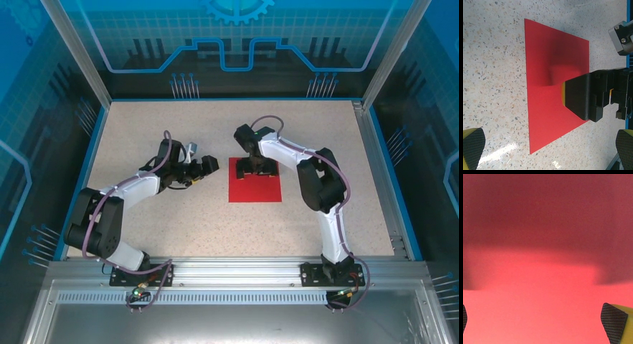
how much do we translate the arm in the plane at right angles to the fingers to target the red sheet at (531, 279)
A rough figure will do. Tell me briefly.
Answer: It needs 0.00 meters left and 0.01 meters up.
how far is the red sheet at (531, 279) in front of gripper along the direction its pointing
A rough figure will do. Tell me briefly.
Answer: 0.02 meters from the fingertips.
